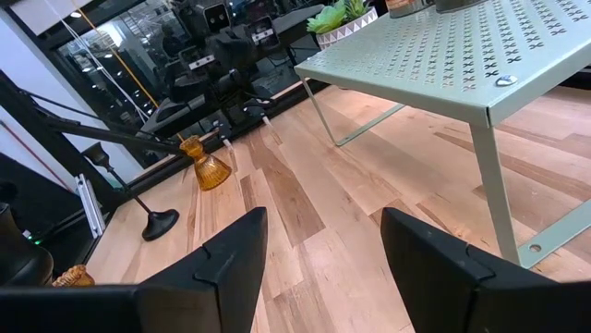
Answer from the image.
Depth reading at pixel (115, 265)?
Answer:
49.8 centimetres, roughly.
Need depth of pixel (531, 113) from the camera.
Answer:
Roughly 34.1 centimetres.
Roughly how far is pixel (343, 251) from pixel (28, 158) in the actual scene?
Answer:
About 336.9 centimetres.
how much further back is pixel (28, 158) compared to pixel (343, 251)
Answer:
Estimated 235.8 centimetres.
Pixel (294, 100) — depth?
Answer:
Estimated at 76.5 centimetres.
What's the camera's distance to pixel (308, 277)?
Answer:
Roughly 29.7 centimetres.
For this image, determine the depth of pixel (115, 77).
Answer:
Close to 317.6 centimetres.
